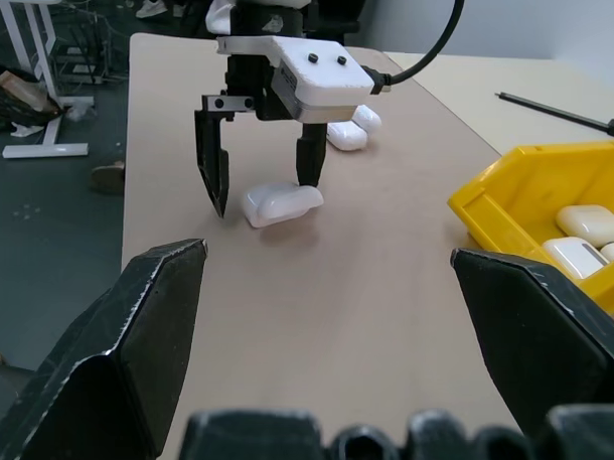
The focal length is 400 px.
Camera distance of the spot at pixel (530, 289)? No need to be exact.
7 cm or so.
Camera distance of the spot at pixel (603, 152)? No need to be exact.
32 cm or so.
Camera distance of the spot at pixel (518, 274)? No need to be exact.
7 cm or so.
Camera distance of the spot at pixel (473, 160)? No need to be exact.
43 cm or so.
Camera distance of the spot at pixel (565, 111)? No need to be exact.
59 cm or so.
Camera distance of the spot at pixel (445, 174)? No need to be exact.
40 cm or so.
